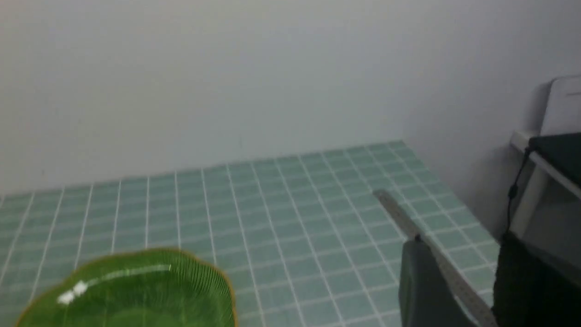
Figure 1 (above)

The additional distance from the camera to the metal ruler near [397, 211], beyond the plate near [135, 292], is 121 mm.
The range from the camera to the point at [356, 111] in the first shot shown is 763 mm.
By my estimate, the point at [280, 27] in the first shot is 639 mm from the camera.
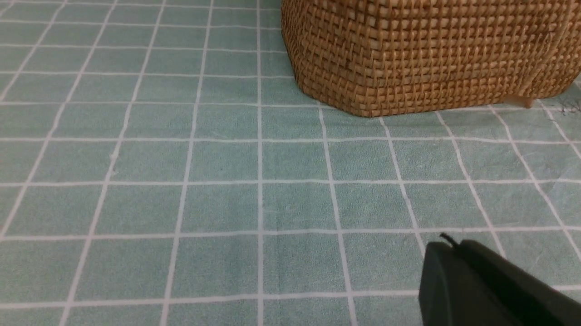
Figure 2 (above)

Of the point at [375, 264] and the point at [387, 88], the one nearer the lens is the point at [375, 264].
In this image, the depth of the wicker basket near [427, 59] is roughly 292 mm.
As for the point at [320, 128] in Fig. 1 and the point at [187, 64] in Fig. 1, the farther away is the point at [320, 128] in Fig. 1.
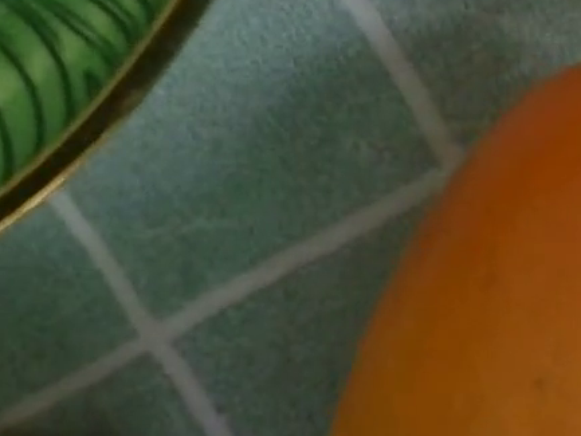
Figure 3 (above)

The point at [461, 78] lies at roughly 158 mm from the camera.
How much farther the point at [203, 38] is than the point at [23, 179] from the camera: 29 mm.
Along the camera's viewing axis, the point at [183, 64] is 161 mm out.
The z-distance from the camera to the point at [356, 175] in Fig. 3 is 163 mm.
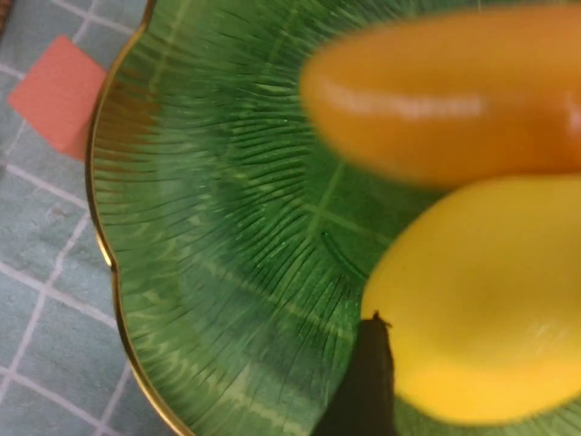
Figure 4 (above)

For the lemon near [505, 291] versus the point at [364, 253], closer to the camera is the lemon near [505, 291].
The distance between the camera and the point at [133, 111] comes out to 222 mm.
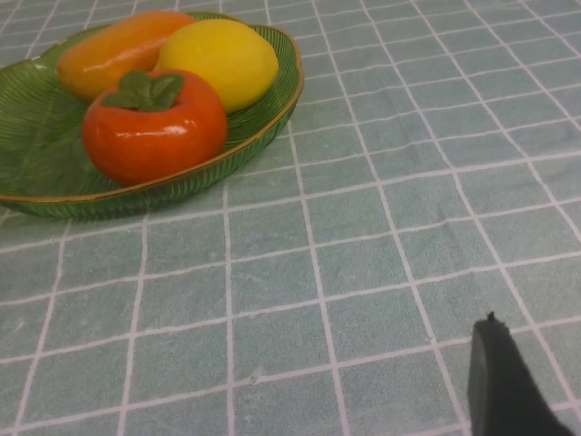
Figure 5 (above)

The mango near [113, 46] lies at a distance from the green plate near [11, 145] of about 105 mm.
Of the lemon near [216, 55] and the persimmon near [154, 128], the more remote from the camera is the lemon.
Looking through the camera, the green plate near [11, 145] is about 425 mm away.
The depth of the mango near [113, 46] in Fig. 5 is 429 mm.
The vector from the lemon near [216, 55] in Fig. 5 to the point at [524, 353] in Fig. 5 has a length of 271 mm.
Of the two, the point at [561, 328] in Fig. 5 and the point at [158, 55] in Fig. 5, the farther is the point at [158, 55] in Fig. 5.
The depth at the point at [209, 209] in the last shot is 347 mm.
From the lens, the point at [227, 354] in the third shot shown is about 173 mm away.
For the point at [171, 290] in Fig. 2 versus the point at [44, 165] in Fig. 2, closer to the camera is the point at [171, 290] in Fig. 2.
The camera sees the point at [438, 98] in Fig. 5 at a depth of 401 mm.
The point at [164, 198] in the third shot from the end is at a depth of 168 mm.
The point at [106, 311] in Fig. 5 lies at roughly 297 mm from the camera.
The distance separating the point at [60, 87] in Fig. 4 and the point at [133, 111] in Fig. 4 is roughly 30 mm.
